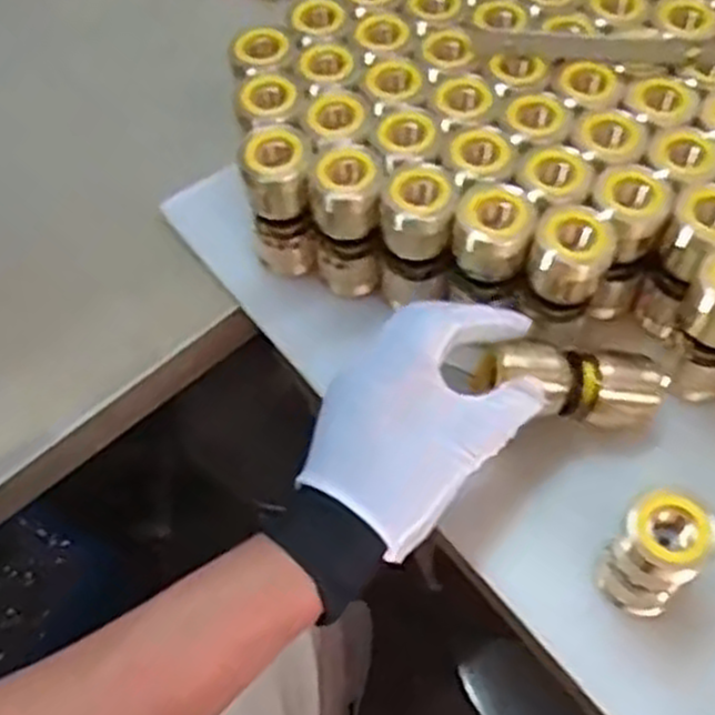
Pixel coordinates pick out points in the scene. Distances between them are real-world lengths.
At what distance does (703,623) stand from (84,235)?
0.522 meters

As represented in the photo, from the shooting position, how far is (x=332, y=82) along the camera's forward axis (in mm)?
524

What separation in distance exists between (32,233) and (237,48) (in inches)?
10.02

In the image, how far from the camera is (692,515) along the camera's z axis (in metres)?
0.384

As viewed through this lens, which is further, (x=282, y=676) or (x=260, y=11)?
(x=260, y=11)

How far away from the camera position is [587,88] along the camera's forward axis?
20.07 inches

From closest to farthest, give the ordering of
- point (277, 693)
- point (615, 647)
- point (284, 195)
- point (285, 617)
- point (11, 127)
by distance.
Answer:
point (285, 617) < point (615, 647) < point (284, 195) < point (277, 693) < point (11, 127)

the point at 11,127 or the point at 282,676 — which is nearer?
the point at 282,676

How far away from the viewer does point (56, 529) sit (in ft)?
3.834

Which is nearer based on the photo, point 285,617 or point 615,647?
point 285,617

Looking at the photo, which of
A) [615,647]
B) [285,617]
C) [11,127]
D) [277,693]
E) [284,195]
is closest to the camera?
[285,617]

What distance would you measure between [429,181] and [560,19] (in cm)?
15.4

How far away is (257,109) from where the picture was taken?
19.60 inches

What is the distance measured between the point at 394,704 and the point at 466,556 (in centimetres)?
74.0

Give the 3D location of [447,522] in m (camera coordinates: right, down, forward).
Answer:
(0.047, 0.085, 0.454)

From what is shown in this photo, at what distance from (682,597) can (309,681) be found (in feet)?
0.906

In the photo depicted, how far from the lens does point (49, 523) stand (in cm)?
116.1

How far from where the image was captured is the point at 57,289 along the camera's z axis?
26.61 inches

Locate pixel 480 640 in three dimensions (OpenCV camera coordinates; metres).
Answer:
(0.158, 0.365, 1.126)

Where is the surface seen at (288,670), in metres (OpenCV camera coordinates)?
(-0.047, 0.214, 0.597)

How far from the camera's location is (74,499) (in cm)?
116.1

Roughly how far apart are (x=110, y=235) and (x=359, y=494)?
15.49 inches

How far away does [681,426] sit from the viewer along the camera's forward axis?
0.484 meters
